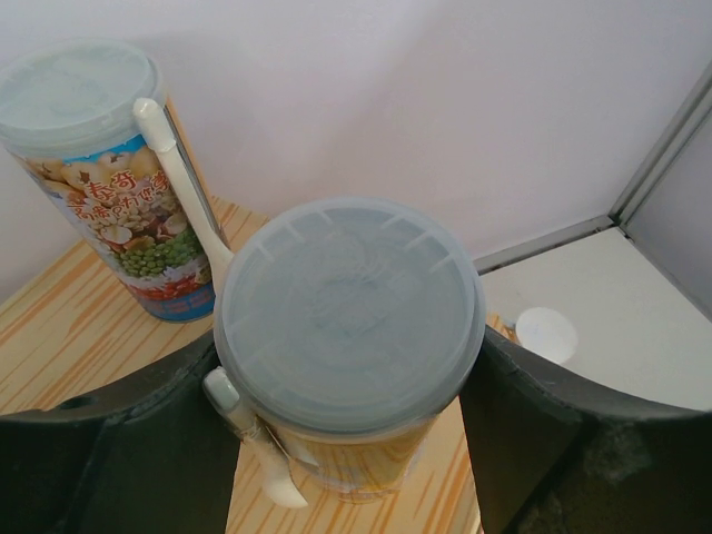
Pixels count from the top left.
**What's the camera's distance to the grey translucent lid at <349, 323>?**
roughly 98mm

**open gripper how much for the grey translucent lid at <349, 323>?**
roughly 62mm

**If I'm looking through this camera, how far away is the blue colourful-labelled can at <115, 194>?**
roughly 174mm

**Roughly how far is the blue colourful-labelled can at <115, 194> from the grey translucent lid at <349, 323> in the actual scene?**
roughly 131mm

